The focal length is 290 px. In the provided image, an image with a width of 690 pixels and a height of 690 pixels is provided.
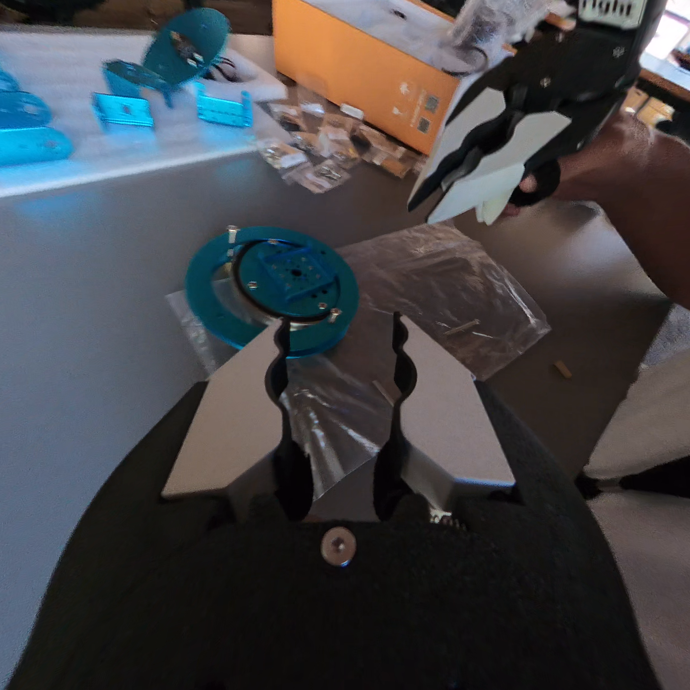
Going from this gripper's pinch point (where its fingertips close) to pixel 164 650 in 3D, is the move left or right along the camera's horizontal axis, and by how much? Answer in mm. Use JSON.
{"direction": "left", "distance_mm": 24}

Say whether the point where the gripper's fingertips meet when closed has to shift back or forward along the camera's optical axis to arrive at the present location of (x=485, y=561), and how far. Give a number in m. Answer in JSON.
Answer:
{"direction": "back", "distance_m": 0.105}

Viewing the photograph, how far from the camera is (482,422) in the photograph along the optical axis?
7.8 centimetres

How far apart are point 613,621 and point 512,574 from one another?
0.052 feet

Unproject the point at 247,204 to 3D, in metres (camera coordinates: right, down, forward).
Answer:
(-0.096, -0.138, 0.286)

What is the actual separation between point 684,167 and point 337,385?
0.339 m

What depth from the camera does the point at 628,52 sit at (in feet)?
0.596

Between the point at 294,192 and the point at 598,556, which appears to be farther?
the point at 294,192

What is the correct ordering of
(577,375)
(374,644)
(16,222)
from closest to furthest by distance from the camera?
(374,644) → (16,222) → (577,375)

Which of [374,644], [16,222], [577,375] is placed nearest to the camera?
[374,644]

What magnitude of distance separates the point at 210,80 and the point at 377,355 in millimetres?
391

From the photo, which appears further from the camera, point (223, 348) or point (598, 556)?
point (223, 348)

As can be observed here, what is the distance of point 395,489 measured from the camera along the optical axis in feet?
0.583

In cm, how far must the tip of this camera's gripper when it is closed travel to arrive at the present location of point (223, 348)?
10.3

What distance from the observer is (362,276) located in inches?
10.70

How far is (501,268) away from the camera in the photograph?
32.4 centimetres

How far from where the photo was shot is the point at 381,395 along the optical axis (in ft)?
0.706

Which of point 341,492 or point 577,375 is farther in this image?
point 577,375

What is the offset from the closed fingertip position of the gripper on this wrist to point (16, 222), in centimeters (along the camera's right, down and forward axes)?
(-24.8, -7.8, 6.6)

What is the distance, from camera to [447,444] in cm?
7.2

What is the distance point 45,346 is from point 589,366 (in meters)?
0.434

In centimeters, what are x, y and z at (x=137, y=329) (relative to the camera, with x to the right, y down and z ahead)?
(-14.3, -1.1, 19.9)

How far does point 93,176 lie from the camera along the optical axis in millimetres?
256

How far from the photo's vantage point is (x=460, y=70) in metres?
0.455

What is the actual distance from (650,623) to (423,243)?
0.302 m

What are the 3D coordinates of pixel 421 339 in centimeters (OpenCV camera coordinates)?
(3.0, -0.2, 11.4)
